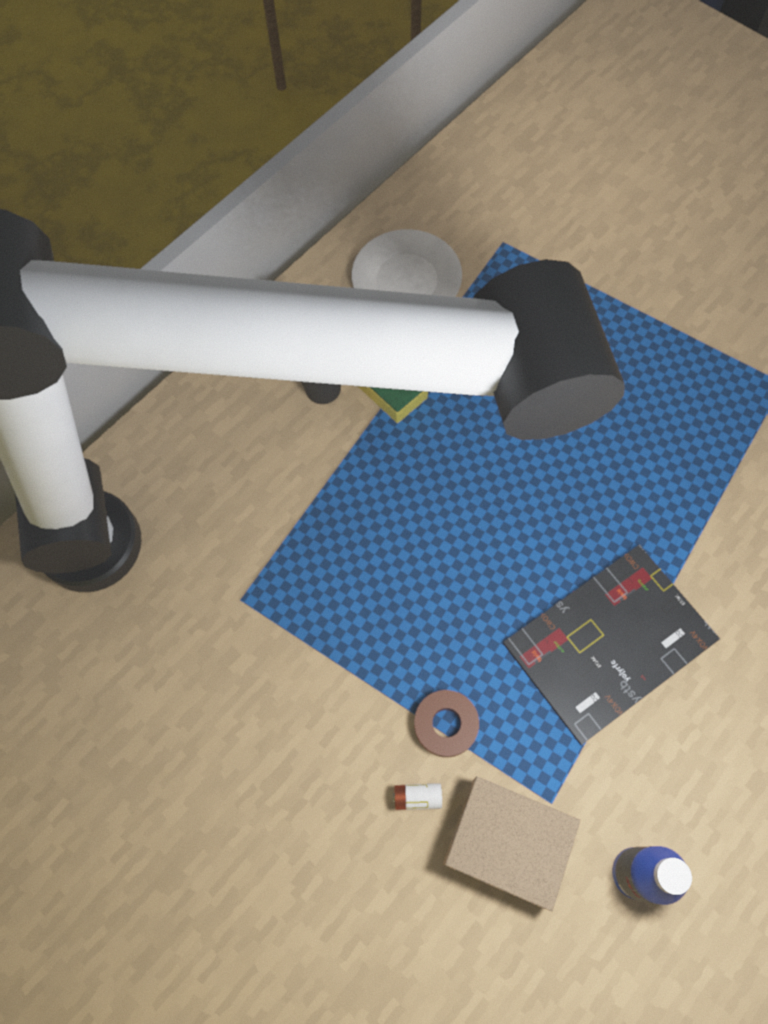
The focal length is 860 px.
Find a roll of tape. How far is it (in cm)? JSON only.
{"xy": [457, 708], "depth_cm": 95.3}
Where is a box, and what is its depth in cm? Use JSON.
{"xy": [512, 843], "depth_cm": 87.0}
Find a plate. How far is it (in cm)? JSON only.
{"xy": [408, 264], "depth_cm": 119.4}
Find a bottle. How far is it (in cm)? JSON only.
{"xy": [651, 874], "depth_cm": 80.3}
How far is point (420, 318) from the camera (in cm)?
61.9
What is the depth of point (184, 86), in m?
2.435
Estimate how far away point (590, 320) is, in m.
0.627
